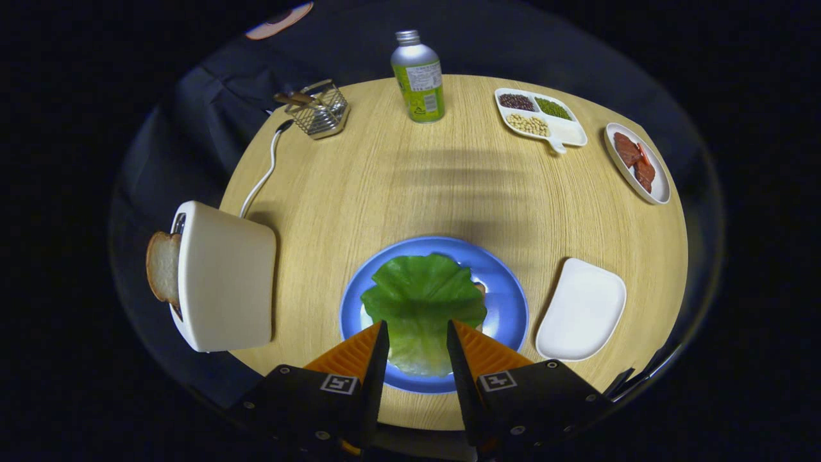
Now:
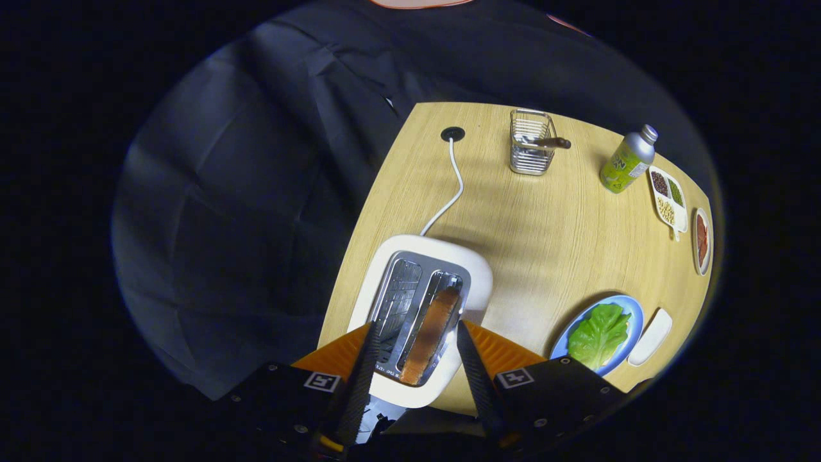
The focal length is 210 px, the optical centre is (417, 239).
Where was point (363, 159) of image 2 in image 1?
hidden
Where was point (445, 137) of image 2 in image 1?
[278, 129]
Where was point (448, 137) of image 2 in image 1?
[278, 131]
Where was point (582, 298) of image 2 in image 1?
[378, 251]
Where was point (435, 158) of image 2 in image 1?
[266, 150]
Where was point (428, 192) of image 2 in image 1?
[254, 179]
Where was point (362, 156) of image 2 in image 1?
hidden
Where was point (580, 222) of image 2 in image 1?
[372, 163]
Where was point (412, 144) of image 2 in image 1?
[258, 143]
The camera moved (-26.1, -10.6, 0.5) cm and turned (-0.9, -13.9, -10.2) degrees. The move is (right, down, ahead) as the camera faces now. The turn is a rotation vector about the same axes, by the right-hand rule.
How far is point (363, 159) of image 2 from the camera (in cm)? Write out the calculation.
Match in image 1: hidden, so can't triangulate
Depth by eye ≈ 78.6 cm
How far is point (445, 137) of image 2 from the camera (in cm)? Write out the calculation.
Match in image 1: (278, 129)
Lens distortion: too large to triangulate
Depth by eye ≈ 44.3 cm
